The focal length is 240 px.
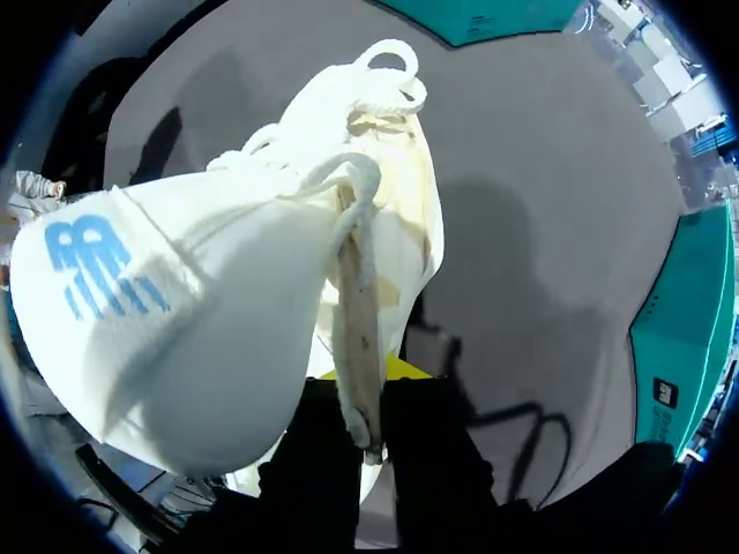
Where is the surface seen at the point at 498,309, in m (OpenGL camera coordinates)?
(0.107, -0.038, -0.191)

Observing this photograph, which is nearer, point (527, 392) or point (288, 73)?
point (527, 392)

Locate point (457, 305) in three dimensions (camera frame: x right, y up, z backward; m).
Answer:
(0.069, -0.033, -0.194)

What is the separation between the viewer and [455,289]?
19.5 centimetres

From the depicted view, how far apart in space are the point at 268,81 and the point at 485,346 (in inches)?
14.74

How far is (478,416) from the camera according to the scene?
19.0 centimetres

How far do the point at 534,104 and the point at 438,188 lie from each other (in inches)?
6.70

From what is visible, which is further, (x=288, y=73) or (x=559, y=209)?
(x=288, y=73)

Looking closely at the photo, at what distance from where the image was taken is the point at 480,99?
19.2 centimetres

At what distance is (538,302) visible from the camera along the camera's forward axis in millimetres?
187

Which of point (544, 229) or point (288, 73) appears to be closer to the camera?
point (544, 229)

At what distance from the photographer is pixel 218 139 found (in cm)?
21.9

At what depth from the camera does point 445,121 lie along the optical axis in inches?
7.72

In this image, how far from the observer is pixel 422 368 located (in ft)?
0.644

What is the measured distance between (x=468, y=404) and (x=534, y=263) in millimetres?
144

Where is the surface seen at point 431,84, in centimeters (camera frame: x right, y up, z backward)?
(5.8, 18.7, -19.7)

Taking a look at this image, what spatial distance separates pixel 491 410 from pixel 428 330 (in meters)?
0.111

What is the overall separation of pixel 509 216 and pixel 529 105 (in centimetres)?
14.3

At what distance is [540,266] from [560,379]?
127 mm

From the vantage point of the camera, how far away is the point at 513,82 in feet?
0.616

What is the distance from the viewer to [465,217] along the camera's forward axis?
194 mm
